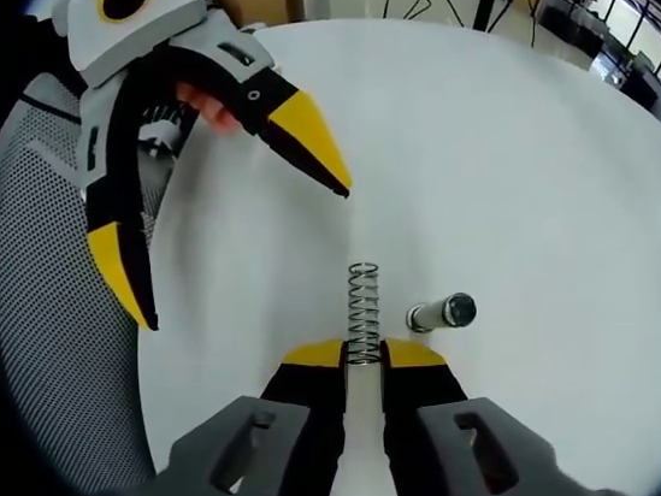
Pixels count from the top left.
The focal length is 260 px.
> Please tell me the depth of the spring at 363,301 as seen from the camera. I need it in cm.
Close to 12.9 cm.
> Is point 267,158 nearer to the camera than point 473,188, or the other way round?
Point 473,188 sits closer.
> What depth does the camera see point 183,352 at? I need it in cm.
13.2 cm from the camera.
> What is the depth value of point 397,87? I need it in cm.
About 18.7 cm.
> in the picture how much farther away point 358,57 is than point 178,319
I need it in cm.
Depth difference is 7.2 cm.
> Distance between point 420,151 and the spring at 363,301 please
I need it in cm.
~11.0 cm
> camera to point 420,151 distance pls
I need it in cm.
I'd estimate 16.0 cm.
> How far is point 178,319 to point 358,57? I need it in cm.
28.4 cm
